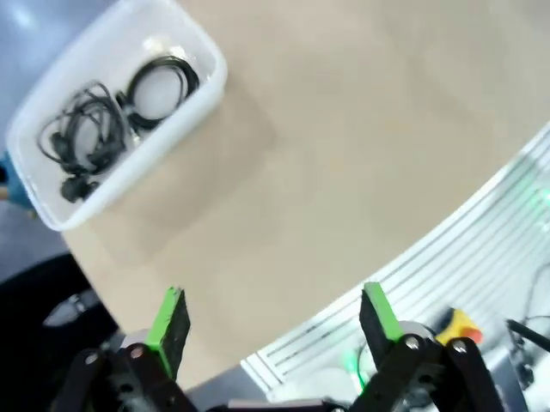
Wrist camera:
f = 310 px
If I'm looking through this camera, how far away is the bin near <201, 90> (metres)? 0.339 m from the camera.
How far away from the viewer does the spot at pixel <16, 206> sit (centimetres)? Approximately 142.7 cm.
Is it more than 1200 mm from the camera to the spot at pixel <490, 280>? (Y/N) N
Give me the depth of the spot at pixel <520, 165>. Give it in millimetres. Depth: 576 mm.
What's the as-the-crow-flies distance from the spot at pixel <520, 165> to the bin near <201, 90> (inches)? Roughly 28.3 in.
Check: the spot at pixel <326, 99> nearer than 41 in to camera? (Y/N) Y
